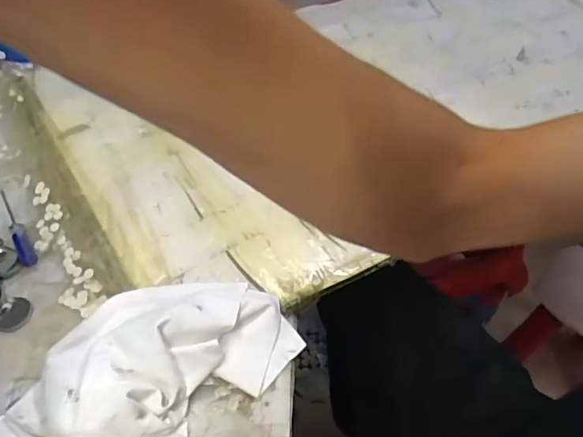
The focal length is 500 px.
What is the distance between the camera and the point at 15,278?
17.88 inches

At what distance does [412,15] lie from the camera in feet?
2.364

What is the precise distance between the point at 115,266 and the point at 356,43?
0.436m

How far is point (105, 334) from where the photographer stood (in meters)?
0.377

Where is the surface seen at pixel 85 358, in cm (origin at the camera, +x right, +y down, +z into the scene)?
(-15.3, 10.4, 36.8)

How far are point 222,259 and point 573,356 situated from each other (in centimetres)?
111.9

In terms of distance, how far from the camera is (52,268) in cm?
45.7

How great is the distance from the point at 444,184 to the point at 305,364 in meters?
1.009

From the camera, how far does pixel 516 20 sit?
718mm

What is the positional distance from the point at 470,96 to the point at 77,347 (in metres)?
0.524

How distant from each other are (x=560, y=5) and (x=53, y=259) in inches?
29.74

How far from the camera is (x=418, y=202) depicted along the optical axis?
235mm

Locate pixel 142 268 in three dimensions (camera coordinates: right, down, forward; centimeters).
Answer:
(-13.2, 4.5, 44.1)

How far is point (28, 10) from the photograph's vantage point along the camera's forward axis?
0.413 ft

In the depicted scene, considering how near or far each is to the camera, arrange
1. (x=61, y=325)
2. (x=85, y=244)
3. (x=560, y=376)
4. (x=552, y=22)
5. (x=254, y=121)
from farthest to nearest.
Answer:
(x=560, y=376)
(x=552, y=22)
(x=85, y=244)
(x=61, y=325)
(x=254, y=121)

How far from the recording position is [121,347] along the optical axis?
36.5cm

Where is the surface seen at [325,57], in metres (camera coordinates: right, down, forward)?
(0.013, -0.061, 0.195)

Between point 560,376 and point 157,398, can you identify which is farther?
point 560,376

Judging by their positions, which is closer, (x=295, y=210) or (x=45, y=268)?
(x=295, y=210)

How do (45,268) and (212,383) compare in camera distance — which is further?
(45,268)

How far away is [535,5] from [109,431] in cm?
77.4

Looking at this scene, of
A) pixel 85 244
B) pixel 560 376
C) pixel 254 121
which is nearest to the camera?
pixel 254 121

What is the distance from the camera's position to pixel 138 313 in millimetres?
386
